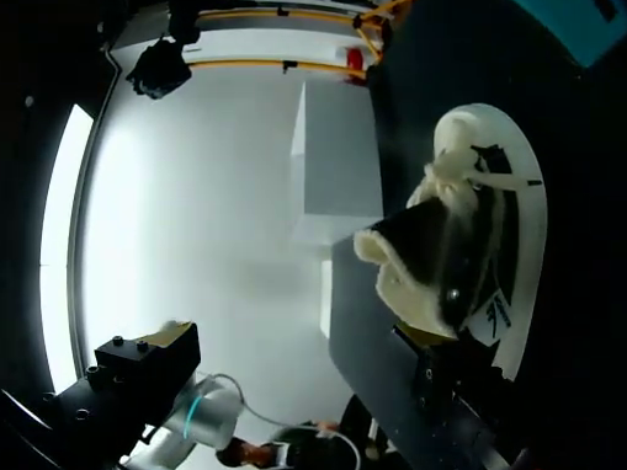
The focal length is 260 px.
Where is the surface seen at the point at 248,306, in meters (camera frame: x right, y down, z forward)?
(-0.408, 0.455, 1.560)

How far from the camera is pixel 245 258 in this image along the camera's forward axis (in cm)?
159.7

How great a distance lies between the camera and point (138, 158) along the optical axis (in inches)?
62.96

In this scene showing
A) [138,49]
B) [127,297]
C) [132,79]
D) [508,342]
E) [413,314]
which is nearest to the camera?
[508,342]

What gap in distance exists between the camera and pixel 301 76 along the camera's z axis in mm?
1839

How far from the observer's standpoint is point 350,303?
61.3 centimetres

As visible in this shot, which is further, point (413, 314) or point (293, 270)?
point (293, 270)

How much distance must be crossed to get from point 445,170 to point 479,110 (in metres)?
0.07

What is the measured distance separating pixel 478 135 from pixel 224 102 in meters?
2.02

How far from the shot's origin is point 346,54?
1.85 m

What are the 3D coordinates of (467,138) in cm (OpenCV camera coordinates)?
(11.0, -6.8, 15.2)

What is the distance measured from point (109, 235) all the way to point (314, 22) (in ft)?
7.67

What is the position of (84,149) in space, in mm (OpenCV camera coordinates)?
(-1972, -763, 1512)

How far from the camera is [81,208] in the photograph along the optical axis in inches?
58.75

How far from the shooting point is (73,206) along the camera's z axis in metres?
1.44

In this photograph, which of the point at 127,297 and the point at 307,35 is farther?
the point at 307,35

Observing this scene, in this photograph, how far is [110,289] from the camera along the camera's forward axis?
143.2 cm

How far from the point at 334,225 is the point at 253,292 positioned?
3.938ft

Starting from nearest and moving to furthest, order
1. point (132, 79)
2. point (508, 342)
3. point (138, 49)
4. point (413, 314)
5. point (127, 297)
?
1. point (508, 342)
2. point (413, 314)
3. point (132, 79)
4. point (127, 297)
5. point (138, 49)

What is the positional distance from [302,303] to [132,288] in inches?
46.82

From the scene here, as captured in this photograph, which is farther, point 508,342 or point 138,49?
point 138,49

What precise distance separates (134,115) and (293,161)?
5.968 ft

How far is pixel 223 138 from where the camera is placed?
5.557 feet
